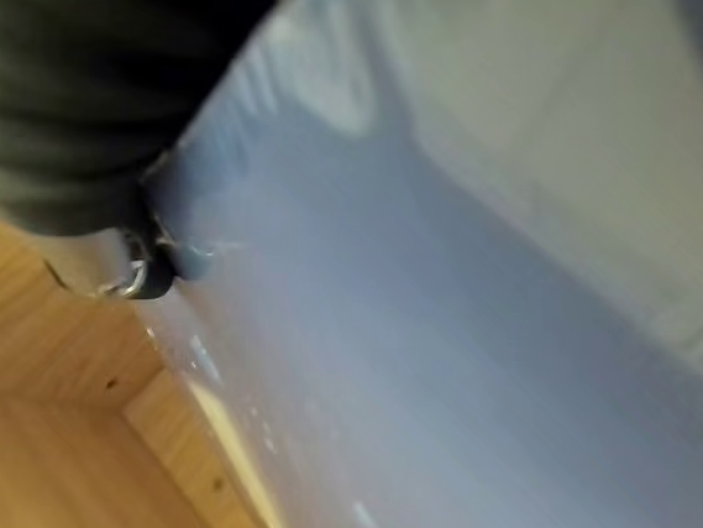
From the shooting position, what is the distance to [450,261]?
4.4cm

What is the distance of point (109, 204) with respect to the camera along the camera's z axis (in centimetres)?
6.4

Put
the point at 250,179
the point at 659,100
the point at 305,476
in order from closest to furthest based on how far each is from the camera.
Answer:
1. the point at 659,100
2. the point at 250,179
3. the point at 305,476

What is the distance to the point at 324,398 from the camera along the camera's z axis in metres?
0.075

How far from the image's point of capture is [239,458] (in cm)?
12.3

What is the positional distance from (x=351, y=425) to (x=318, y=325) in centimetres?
2.4

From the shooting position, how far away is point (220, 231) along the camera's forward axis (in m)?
0.068

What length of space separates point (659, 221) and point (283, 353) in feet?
0.211

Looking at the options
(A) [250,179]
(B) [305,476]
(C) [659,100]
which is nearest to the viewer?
(C) [659,100]

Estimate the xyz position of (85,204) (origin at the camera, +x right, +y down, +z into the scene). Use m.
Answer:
(-0.043, -0.010, 0.061)

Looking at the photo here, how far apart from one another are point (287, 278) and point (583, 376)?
4.4 centimetres

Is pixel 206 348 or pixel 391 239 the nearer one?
pixel 391 239

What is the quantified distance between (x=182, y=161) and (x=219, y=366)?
59mm

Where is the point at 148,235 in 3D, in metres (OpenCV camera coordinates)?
(-0.043, -0.006, 0.078)

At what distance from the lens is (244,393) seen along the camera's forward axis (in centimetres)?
10.0

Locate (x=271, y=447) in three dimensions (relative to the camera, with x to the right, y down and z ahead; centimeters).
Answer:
(-2.4, 5.3, 10.5)

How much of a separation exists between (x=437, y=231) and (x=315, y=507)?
0.100 metres

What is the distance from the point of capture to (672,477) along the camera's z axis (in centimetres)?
3.8

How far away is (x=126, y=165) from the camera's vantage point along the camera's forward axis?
2.39 inches

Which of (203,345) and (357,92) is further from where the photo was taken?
(203,345)

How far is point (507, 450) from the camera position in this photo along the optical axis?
0.163 ft

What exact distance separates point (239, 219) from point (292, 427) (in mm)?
56
